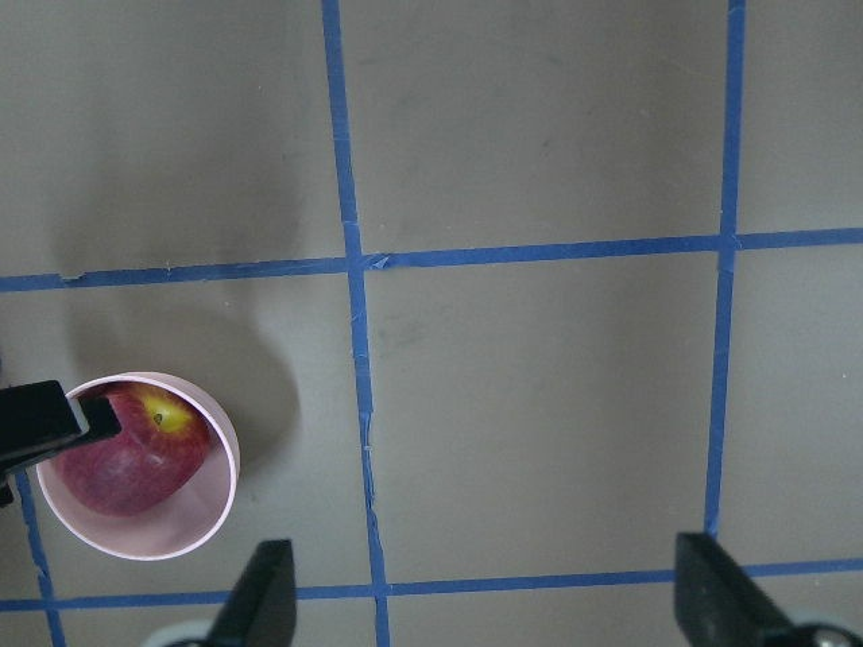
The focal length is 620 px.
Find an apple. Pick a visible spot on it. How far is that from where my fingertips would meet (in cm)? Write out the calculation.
Where the fingertips would meet: pixel (481, 553), depth ≈ 16.0 cm
Apple: pixel (122, 475), depth ≈ 36.6 cm
Ahead = object depth − fingertip depth = 36.6 − 16.0 = 20.6 cm
Right of the fingertips ≈ -19.8 cm
Down from the fingertips ≈ 3.2 cm
Distance = √(ahead² + right² + down²) = √(20.6² + (-19.8)² + 3.2²) = 28.8 cm
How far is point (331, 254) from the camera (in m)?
0.399
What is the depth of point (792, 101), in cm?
37.7
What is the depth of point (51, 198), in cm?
39.0
